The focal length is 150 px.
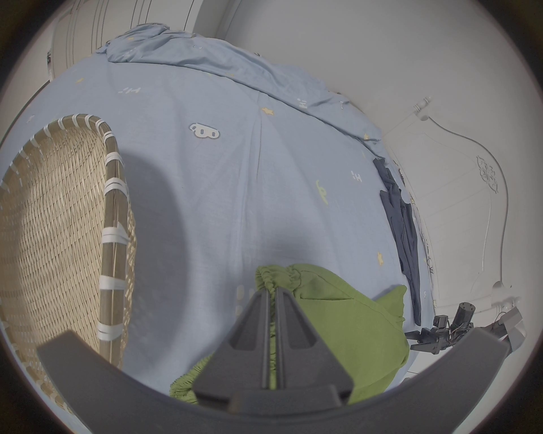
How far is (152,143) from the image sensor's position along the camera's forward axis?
0.515 feet

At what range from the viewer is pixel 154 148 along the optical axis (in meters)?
0.156

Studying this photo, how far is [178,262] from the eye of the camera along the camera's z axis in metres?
0.130

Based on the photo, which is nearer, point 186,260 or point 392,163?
point 186,260

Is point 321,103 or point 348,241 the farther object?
point 321,103

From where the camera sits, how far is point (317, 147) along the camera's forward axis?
345 millimetres

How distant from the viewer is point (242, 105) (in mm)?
277

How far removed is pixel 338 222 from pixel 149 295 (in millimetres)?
303

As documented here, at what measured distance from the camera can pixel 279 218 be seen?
0.206 m

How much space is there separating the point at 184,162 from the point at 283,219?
6.22 inches

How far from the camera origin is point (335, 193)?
0.984ft

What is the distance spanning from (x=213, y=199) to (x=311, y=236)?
0.152 metres

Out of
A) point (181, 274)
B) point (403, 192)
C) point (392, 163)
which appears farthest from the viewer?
point (392, 163)

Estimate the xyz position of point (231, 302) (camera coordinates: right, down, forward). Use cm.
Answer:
(-4.2, 9.0, 13.9)

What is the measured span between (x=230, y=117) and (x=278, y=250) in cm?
25.7

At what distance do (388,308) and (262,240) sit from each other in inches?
11.58

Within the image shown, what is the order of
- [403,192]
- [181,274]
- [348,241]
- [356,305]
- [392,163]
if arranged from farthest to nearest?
[392,163] → [403,192] → [348,241] → [356,305] → [181,274]

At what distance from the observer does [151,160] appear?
5.89 inches

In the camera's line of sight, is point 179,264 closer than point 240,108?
Yes

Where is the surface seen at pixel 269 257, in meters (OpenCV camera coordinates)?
(-0.003, 0.050, 0.178)

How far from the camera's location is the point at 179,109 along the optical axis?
198 millimetres

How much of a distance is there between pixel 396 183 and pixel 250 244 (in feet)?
2.960

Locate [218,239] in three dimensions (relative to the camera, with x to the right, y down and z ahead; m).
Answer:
(-0.060, 0.025, 0.158)
